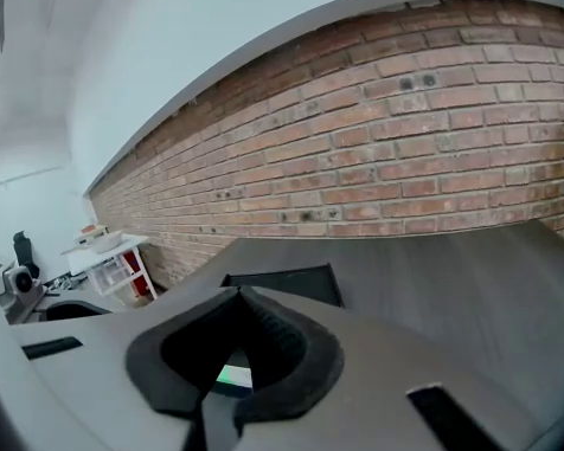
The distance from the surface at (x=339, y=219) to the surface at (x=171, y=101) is 81.0 cm.
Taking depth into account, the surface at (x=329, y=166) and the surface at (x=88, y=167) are 261.1 cm apart.
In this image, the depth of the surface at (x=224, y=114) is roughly 60.7 cm.
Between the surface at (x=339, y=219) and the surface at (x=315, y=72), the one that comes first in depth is the surface at (x=315, y=72).
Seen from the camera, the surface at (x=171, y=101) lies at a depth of 53.1 cm.
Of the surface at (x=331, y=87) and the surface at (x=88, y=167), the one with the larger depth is the surface at (x=88, y=167).
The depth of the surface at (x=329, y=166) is 56.0 cm.
